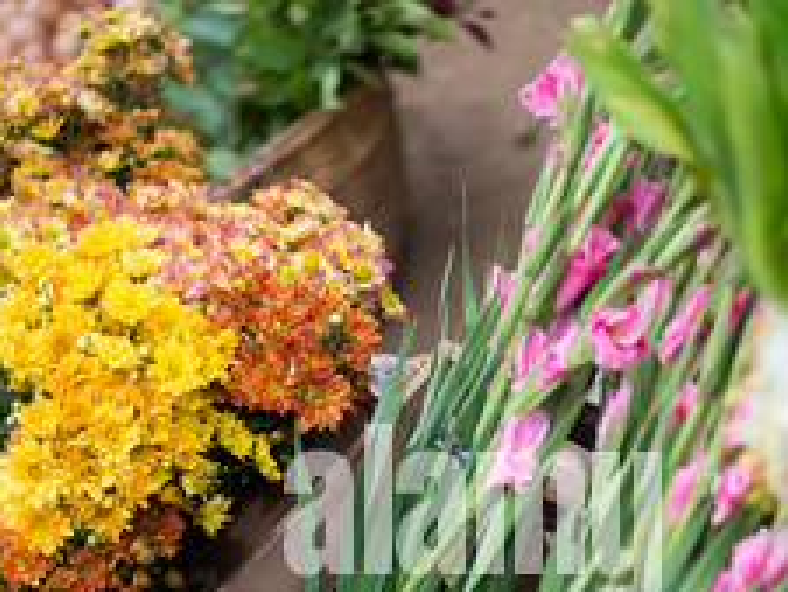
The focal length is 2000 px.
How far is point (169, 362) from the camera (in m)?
1.78
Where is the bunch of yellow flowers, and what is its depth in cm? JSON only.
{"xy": [106, 394], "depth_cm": 176.5}
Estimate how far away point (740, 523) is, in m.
1.57
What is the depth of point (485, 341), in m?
1.77
